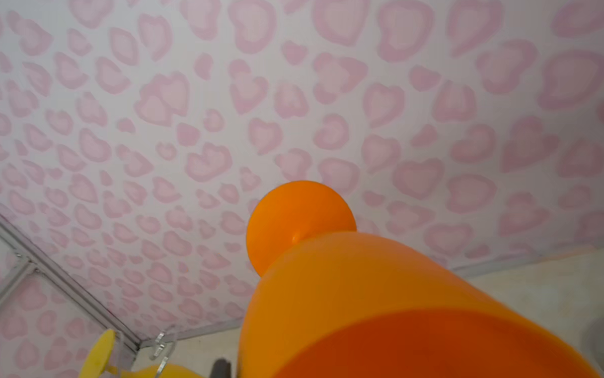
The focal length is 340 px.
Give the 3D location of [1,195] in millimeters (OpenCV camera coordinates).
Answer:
(-724, 15, 688)

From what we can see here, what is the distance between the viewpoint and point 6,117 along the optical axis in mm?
574

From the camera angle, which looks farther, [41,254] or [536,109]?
[41,254]

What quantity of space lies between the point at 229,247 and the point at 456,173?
431mm

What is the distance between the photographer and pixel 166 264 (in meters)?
0.764

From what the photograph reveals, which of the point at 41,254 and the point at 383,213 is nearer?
the point at 383,213

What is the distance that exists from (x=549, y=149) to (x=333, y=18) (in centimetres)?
33.8

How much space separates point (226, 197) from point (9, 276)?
0.611 metres

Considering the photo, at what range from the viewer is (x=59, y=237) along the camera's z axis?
74.9 centimetres

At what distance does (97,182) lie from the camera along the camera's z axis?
0.647 meters

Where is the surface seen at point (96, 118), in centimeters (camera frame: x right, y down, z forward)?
(-38.3, -12.3, 56.5)

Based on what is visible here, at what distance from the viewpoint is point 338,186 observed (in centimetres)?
60.1

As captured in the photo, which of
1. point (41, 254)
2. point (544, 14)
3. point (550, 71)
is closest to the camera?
point (544, 14)

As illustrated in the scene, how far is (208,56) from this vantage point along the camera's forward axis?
0.494m

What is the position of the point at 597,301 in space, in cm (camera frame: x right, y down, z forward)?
(37.4, 13.7, 53.2)

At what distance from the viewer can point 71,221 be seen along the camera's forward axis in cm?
71.5

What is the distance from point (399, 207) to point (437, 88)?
19.3 cm

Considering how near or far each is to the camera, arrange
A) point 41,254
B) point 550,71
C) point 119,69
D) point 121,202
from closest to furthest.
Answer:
point 550,71 < point 119,69 < point 121,202 < point 41,254

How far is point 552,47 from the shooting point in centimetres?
46.5

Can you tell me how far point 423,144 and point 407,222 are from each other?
0.464ft

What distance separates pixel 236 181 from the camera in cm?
61.5

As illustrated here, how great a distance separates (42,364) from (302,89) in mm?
881

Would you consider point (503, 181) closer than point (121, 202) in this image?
Yes
